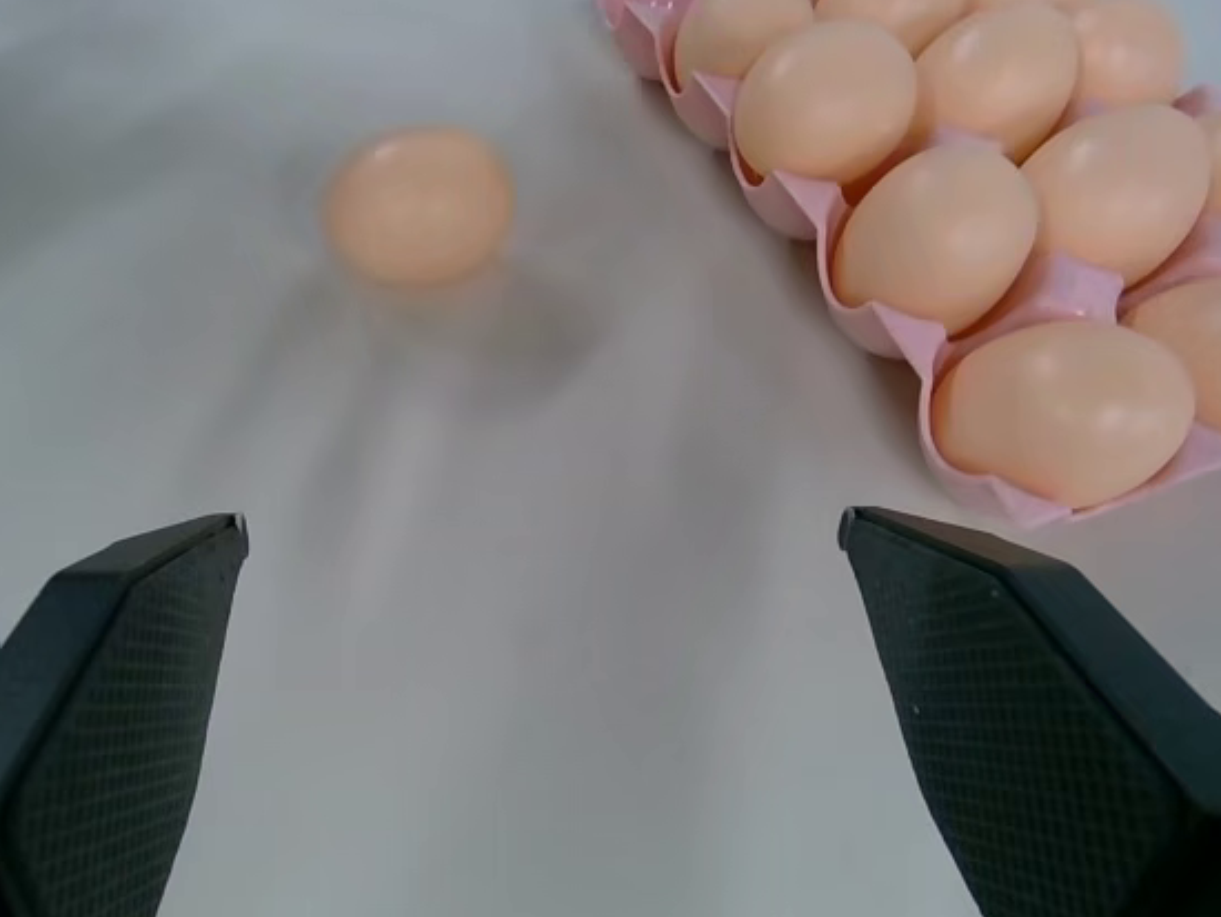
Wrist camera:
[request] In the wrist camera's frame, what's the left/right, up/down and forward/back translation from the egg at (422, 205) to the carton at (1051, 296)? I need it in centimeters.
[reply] 14.7 right, 2.7 down, 2.0 back
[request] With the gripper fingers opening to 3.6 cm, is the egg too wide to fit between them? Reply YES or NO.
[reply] YES
